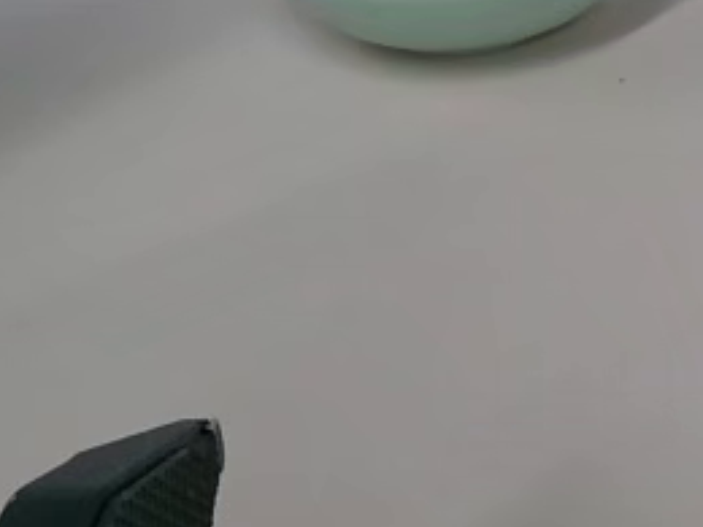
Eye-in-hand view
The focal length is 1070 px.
> How much is the distance from the surface at column 331, row 74 to the surface at column 312, row 20 in mm? Tell me briefly.
Roughly 40 mm.
> For this image, is the camera closer to the surface at column 112, row 466 or not, when compared with the surface at column 312, row 20?
Yes.
> Which one's nearer, the surface at column 117, row 398 or the surface at column 379, row 79? Tell me briefly.
The surface at column 117, row 398 is nearer the lens.
> Distance of the surface at column 331, row 74 from camera < 400 mm?
Yes.
> How much is the distance from the surface at column 112, row 466 to the surface at column 379, row 79 in mm? Tell me briefly.
About 233 mm.
